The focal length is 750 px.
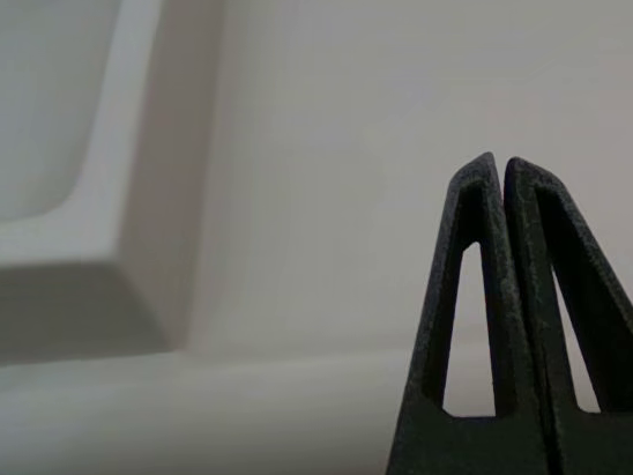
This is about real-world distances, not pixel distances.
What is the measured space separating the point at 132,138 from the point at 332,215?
0.250 feet

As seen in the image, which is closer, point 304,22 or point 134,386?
point 134,386

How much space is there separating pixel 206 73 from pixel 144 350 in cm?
12.0

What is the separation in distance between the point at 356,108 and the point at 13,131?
0.164m

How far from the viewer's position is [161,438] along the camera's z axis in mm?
244

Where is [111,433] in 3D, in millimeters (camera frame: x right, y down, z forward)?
(-61, 60, 246)

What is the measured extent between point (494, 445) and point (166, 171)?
7.82 inches

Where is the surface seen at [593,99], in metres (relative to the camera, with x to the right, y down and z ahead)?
(0.114, -0.057, 0.291)

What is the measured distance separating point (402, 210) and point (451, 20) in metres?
0.107

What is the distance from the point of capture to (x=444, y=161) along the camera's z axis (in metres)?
0.285

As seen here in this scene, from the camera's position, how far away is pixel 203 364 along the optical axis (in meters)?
0.249

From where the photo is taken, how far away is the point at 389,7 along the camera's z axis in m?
0.339

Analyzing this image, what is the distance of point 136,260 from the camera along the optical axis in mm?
226

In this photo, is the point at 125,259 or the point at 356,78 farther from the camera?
the point at 356,78

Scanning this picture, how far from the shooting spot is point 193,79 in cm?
29.6

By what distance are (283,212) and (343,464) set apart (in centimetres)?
9.4

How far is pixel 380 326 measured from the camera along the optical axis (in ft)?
0.808

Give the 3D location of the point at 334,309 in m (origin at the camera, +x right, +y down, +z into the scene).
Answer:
(0.007, 0.024, 0.254)

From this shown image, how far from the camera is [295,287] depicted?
0.860 feet

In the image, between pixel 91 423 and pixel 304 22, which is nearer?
pixel 91 423

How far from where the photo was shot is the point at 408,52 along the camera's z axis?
32.1 centimetres
